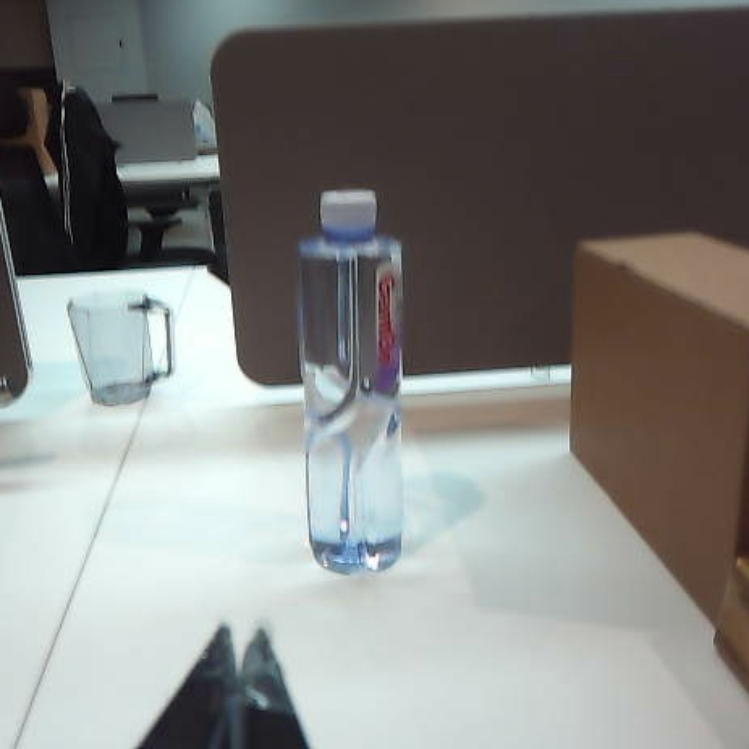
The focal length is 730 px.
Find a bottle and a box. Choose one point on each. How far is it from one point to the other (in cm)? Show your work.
Bottle: at (350, 270), depth ≈ 41.1 cm
Box: at (694, 327), depth ≈ 40.3 cm
Gap across the image ≈ 19.0 cm
Depth gap = 41.1 − 40.3 = 0.8 cm
Distance = √(gap across the image² + depth gap²) = √(19.0² + 0.8²) = 19.0 cm
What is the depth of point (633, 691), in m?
0.371
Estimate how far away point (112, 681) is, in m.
0.396
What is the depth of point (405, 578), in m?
0.468
